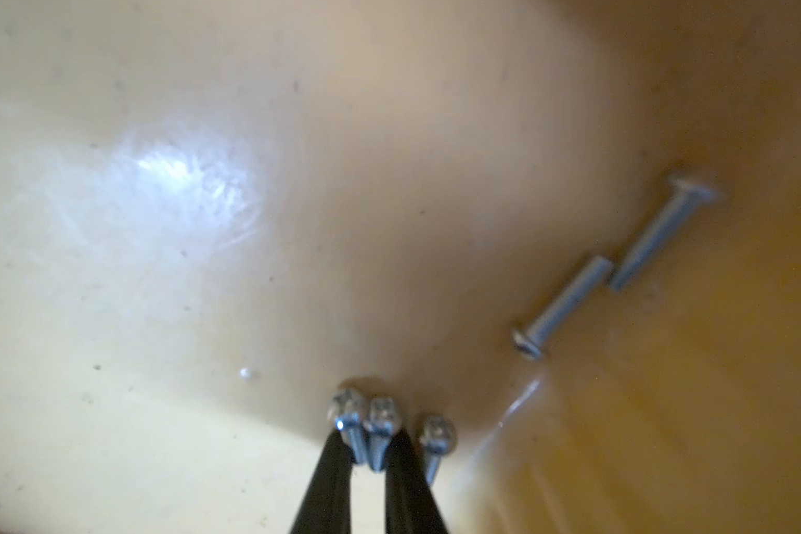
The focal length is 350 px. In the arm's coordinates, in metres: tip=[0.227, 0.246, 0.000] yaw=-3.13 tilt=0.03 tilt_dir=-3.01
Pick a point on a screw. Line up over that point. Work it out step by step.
Screw: at (529, 340)
Where the gripper would land: (351, 454)
Offset right in the image ≈ 0.036 m
Offset up in the image ≈ 0.041 m
Image right, in the arm's axes = (cos(yaw), sin(yaw)) = (cos(-3.13), sin(-3.13)) = (-1.000, -0.012)
Image up, in the arm's axes = (-sin(yaw), cos(yaw)) = (0.012, -1.000)
Move = offset right × image right + offset up × image up = 0.036 × (-1.000, -0.012) + 0.041 × (0.012, -1.000) = (-0.036, -0.041) m
Target = tip + move = (0.227, 0.246) + (-0.036, -0.041) = (0.191, 0.205) m
Distance to move = √((-0.036)² + (-0.041)²) = 0.055 m
Already lined up (within 0.02 m)? 0.055 ≥ 0.02, so no
